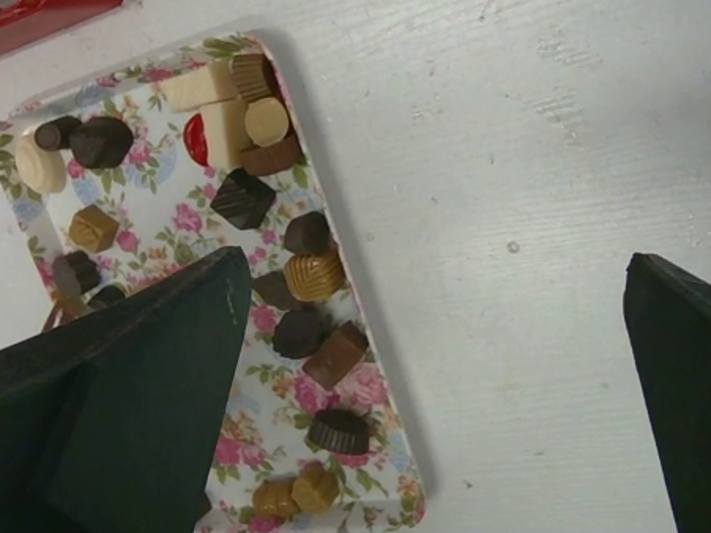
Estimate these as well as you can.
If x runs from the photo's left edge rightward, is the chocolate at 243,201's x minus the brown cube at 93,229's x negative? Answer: No.
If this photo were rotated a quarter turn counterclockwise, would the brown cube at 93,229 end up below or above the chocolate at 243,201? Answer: Below.
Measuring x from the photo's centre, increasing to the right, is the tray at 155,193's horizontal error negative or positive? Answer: Negative.
